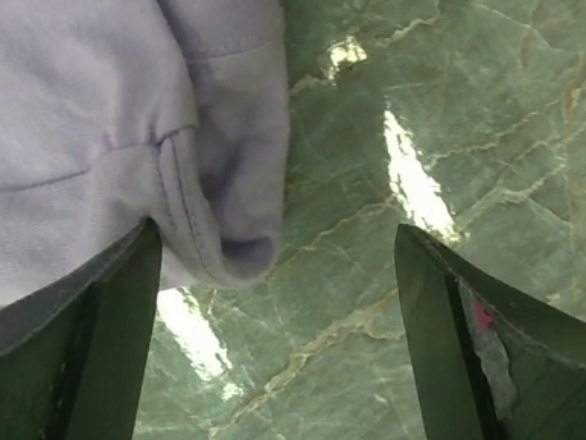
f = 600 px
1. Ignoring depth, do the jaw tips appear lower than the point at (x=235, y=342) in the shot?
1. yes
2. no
2
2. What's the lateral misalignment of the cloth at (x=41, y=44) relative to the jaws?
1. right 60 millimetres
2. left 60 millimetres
2
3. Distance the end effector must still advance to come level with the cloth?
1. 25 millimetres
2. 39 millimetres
2
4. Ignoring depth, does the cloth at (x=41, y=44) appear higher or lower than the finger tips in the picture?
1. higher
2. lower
1
